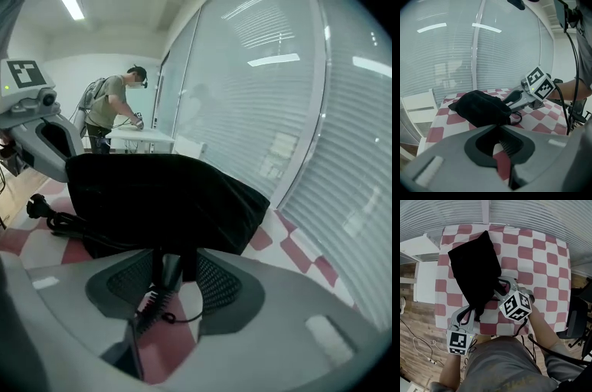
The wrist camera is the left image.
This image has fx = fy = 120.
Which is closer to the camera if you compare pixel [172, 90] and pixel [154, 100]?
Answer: It looks like pixel [172, 90] is nearer.
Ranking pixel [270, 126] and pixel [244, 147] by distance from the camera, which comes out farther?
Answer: The farther one is pixel [244, 147].
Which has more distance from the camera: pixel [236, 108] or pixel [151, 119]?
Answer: The farther one is pixel [151, 119].
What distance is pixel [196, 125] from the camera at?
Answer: Around 70.0 centimetres.
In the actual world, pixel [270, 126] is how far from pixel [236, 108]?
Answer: Close to 19.5 centimetres.
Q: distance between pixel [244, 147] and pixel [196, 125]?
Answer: Just about 42.7 centimetres.
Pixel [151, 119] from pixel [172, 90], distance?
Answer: Estimated: 162.1 centimetres.
